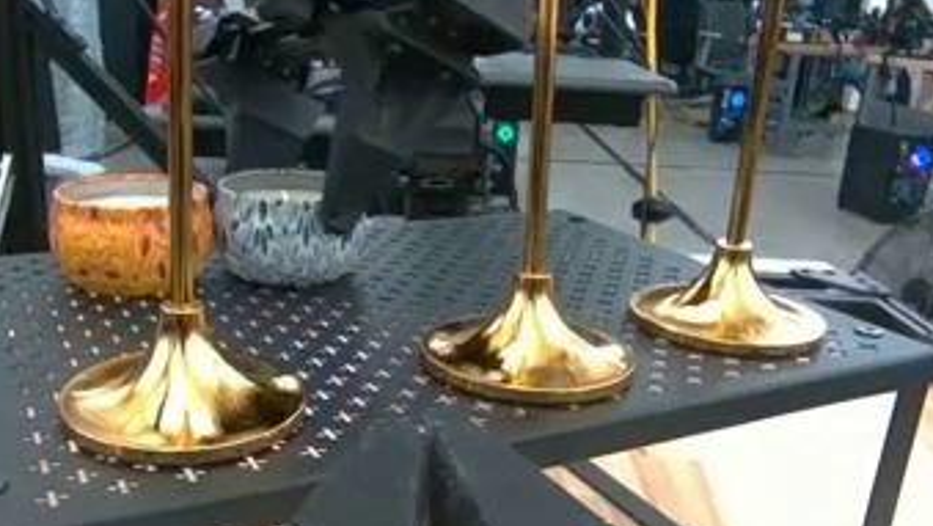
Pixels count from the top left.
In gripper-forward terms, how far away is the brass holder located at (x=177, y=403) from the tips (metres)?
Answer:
About 0.107 metres
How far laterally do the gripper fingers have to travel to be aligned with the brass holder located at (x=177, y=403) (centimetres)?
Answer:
Left 5.2 centimetres
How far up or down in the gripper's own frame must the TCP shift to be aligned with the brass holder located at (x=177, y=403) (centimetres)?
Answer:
Down 4.9 centimetres
